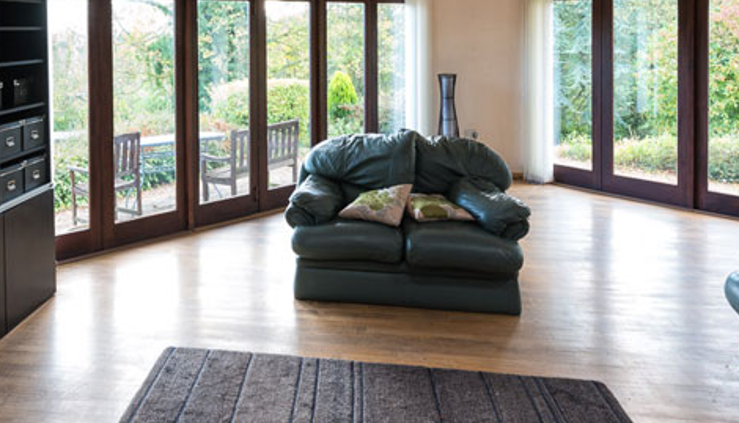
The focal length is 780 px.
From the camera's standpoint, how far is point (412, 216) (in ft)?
16.0

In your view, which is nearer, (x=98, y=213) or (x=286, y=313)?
(x=286, y=313)

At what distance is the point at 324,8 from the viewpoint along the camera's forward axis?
7.52 meters

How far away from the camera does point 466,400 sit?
139 inches

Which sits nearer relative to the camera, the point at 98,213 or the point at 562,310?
the point at 562,310

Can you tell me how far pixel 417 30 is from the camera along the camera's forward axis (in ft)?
26.4

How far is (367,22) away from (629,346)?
475 centimetres

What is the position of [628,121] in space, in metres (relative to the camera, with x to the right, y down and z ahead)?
(2.66, -0.92, 7.93)

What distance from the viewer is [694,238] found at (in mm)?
6405

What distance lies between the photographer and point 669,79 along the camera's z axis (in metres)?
7.53

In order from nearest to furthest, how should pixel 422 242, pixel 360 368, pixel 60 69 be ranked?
1. pixel 360 368
2. pixel 422 242
3. pixel 60 69

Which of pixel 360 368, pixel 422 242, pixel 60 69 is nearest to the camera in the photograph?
pixel 360 368

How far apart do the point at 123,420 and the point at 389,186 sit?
2.43 meters

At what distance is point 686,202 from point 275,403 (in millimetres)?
5426

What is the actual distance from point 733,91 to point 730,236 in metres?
1.49

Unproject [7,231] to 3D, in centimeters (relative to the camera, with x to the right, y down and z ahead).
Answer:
(-204, 11, 448)

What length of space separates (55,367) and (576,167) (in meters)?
6.05

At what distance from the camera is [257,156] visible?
727 centimetres

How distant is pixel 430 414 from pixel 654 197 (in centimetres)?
521

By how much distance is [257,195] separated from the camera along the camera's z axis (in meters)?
7.36

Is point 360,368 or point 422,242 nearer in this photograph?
point 360,368

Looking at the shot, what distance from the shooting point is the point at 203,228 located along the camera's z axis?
6.85 meters

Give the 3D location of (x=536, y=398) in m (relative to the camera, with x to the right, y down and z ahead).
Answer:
(0.76, 0.84, 3.56)
